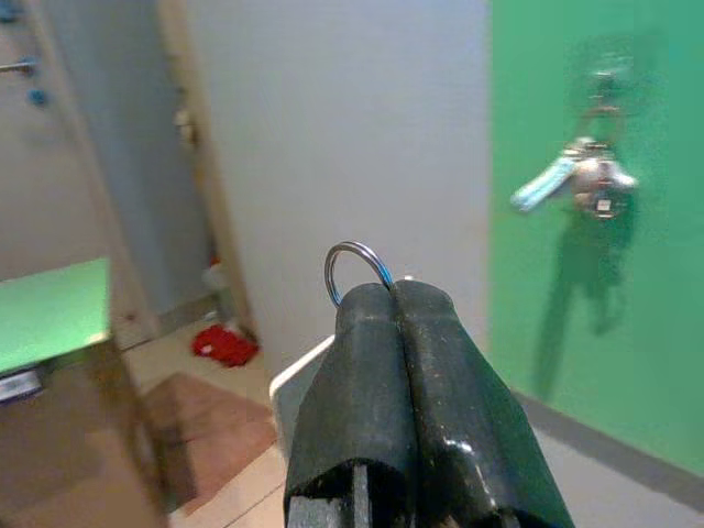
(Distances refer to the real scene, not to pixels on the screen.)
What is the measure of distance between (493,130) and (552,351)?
0.207 meters

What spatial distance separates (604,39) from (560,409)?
32.2cm

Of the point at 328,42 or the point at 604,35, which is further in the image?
the point at 328,42

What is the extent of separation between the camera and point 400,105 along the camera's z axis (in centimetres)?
46.2

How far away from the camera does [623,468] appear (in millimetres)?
419

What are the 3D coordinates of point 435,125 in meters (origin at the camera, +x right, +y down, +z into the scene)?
(0.077, -0.134, 0.437)

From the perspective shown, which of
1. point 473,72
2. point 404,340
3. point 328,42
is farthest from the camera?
point 328,42

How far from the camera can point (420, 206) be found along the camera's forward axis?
48.9cm

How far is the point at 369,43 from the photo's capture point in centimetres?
46.3

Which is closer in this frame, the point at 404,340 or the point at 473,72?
the point at 404,340

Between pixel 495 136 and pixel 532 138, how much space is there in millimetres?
36

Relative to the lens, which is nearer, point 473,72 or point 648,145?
point 648,145

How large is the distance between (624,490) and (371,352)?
48.4 centimetres

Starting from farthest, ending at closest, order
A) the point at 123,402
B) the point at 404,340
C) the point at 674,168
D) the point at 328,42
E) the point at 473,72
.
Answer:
the point at 123,402 > the point at 328,42 > the point at 473,72 > the point at 674,168 > the point at 404,340

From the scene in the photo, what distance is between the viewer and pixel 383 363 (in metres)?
0.066

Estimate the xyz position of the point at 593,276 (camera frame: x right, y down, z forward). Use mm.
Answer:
(189, 10, 357)

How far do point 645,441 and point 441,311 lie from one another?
40.2cm

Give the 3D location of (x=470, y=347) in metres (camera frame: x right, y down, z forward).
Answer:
(0.018, 0.013, 0.072)

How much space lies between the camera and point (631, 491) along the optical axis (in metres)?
0.422

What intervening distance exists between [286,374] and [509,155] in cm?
31.5

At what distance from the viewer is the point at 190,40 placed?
82.2 cm

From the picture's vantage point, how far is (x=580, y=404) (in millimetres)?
414

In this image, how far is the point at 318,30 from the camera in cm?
51.4
